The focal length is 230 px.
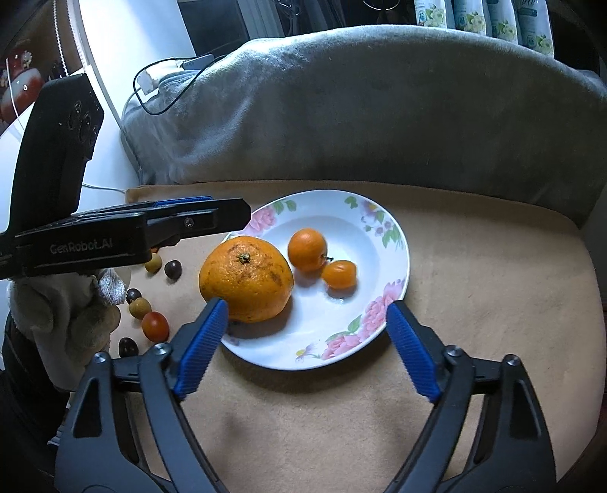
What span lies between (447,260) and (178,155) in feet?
1.281

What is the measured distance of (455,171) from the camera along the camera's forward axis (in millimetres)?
201

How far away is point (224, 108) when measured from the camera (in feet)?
0.800

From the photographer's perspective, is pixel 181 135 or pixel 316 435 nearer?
pixel 316 435

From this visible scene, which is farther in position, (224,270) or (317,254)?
(317,254)

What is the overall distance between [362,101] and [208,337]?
0.718 ft

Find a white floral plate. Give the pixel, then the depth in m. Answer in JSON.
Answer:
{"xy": [395, 243], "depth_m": 0.178}

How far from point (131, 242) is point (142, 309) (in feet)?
0.668

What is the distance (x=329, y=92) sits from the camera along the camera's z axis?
0.189 meters

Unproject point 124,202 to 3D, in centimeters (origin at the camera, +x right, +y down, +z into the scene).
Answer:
(-42.7, -8.8, 42.5)

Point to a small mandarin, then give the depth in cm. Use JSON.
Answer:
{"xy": [307, 249], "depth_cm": 19.3}

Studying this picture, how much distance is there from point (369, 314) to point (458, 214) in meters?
0.144

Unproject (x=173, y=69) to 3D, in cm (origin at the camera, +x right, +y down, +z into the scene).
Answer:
(-23.1, -30.0, 28.0)

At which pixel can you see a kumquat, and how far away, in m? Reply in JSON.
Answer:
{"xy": [340, 274], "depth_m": 0.179}

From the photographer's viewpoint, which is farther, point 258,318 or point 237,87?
point 237,87

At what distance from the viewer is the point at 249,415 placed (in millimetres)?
134

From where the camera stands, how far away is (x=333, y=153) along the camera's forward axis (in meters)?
0.241

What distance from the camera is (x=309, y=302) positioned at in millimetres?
189

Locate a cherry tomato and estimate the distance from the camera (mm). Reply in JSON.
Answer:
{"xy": [154, 325], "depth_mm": 186}

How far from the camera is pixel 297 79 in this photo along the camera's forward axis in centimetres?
18.6

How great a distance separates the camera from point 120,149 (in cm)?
38.4
